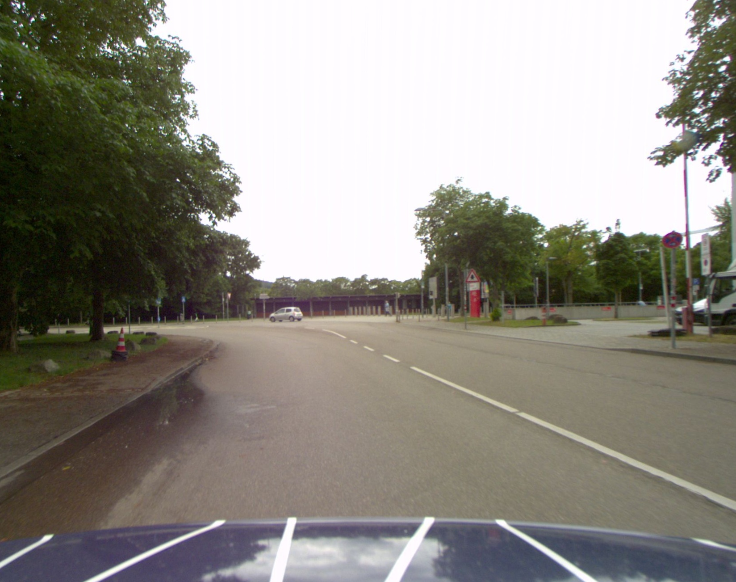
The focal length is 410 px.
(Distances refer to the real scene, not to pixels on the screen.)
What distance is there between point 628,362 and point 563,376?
114 inches

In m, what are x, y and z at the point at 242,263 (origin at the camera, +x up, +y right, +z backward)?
(4.80, -21.80, -66.81)

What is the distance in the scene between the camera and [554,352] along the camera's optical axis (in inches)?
536

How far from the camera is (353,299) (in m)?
68.3

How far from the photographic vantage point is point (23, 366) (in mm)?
9180

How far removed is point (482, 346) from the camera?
15.3 metres

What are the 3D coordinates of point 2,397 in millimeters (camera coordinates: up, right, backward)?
(-2017, -7010, -6535)

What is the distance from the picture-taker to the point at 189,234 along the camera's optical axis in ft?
43.0

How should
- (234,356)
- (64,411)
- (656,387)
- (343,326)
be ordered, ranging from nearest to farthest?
(64,411)
(656,387)
(234,356)
(343,326)

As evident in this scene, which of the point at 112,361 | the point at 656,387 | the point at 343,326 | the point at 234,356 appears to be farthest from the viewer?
the point at 343,326

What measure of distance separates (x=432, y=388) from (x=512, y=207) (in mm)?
20780

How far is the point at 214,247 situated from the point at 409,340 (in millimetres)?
9316

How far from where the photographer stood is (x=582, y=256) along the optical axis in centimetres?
5307

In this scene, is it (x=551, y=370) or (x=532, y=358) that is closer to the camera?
(x=551, y=370)

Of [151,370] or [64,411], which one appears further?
[151,370]

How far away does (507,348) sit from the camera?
1480cm

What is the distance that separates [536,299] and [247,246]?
4610 cm

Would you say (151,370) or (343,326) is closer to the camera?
(151,370)

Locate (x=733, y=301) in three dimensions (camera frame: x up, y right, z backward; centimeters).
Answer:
(-53, 1432, -1957)

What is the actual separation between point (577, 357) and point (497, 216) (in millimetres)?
14974

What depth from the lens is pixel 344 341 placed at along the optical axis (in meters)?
18.8

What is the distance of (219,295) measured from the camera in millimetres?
54182

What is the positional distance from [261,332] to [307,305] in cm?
3951
